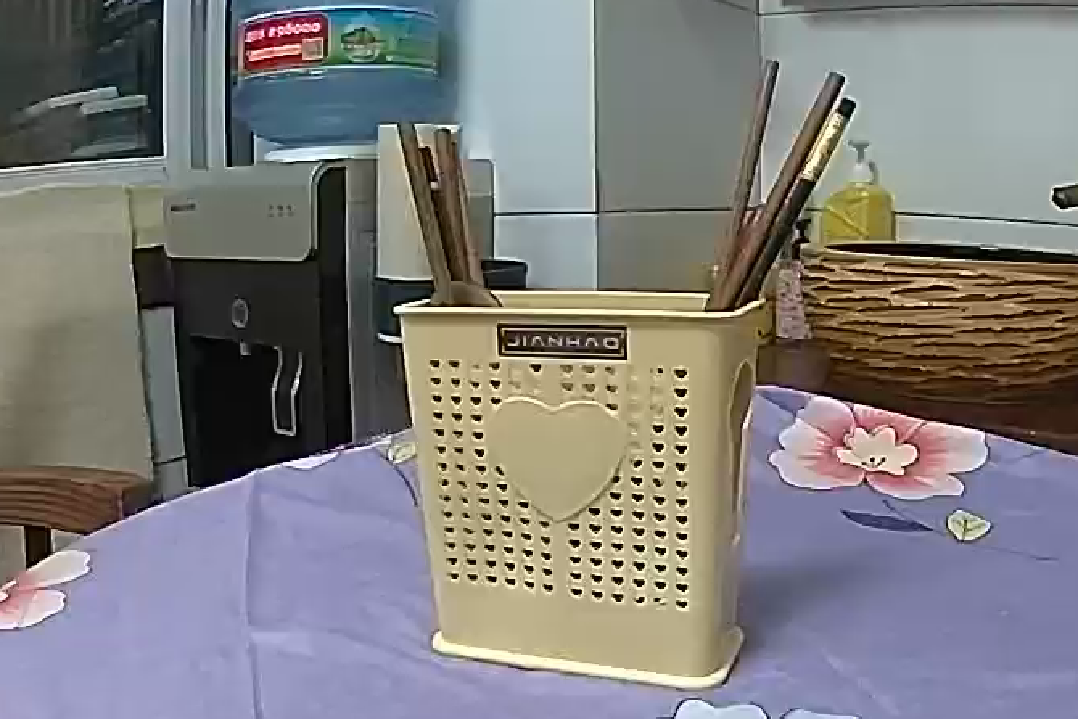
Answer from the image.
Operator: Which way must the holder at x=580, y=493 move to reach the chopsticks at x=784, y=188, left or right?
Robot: right
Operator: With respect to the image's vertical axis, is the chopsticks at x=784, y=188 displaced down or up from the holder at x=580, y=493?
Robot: up
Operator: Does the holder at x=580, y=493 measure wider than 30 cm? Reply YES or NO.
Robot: NO
